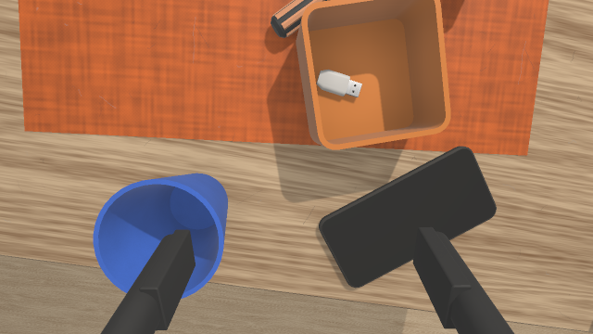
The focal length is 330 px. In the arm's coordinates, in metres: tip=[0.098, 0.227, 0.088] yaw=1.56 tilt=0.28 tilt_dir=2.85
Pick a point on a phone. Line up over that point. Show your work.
Phone: at (403, 207)
Where the gripper would land: (289, 187)
Error right in the picture ≈ 0.105 m
Error up in the picture ≈ -0.020 m
Picture right, in the arm's axes = (cos(yaw), sin(yaw)) = (cos(1.56), sin(1.56)) = (0.011, 1.000)
Picture up, in the arm's axes = (-sin(yaw), cos(yaw)) = (-1.000, 0.011)
Move = error right × picture right + error up × picture up = 0.105 × (0.011, 1.000) + (-0.020) × (-1.000, 0.011) = (0.021, 0.105) m
New position = tip + move = (0.098, 0.227) + (0.021, 0.105) = (0.119, 0.332) m
Length of the move = √(0.021² + 0.105²) = 0.107 m
Lined up before moving (within 0.02 m)? 0.107 ≥ 0.02, so no
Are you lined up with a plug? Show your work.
Plug: at (338, 83)
Where the gripper would land: (289, 187)
Error right in the picture ≈ 0.044 m
Error up in the picture ≈ 0.091 m
Picture right, in the arm's axes = (cos(yaw), sin(yaw)) = (cos(1.56), sin(1.56)) = (0.011, 1.000)
Picture up, in the arm's axes = (-sin(yaw), cos(yaw)) = (-1.000, 0.011)
Move = error right × picture right + error up × picture up = 0.044 × (0.011, 1.000) + 0.091 × (-1.000, 0.011) = (-0.091, 0.045) m
New position = tip + move = (0.098, 0.227) + (-0.091, 0.045) = (0.007, 0.272) m
Length of the move = √((-0.091)² + 0.045²) = 0.102 m
Lined up (within 0.02 m)? 0.102 ≥ 0.02, so no
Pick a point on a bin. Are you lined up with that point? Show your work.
Bin: at (378, 61)
Where the gripper would land: (289, 187)
Error right in the picture ≈ 0.081 m
Error up in the picture ≈ 0.112 m
Picture right, in the arm's axes = (cos(yaw), sin(yaw)) = (cos(1.56), sin(1.56)) = (0.011, 1.000)
Picture up, in the arm's axes = (-sin(yaw), cos(yaw)) = (-1.000, 0.011)
Move = error right × picture right + error up × picture up = 0.081 × (0.011, 1.000) + 0.112 × (-1.000, 0.011) = (-0.111, 0.082) m
New position = tip + move = (0.098, 0.227) + (-0.111, 0.082) = (-0.013, 0.309) m
Length of the move = √((-0.111)² + 0.082²) = 0.138 m
Lined up (within 0.02 m)? 0.138 ≥ 0.02, so no
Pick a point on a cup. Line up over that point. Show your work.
Cup: at (157, 217)
Where the gripper would land: (289, 187)
Error right in the picture ≈ -0.110 m
Error up in the picture ≈ -0.016 m
Picture right, in the arm's axes = (cos(yaw), sin(yaw)) = (cos(1.56), sin(1.56)) = (0.011, 1.000)
Picture up, in the arm's axes = (-sin(yaw), cos(yaw)) = (-1.000, 0.011)
Move = error right × picture right + error up × picture up = -0.110 × (0.011, 1.000) + (-0.016) × (-1.000, 0.011) = (0.015, -0.110) m
New position = tip + move = (0.098, 0.227) + (0.015, -0.110) = (0.113, 0.117) m
Length of the move = √(0.015² + (-0.110)²) = 0.111 m
Lined up before moving (within 0.02 m)? 0.111 ≥ 0.02, so no
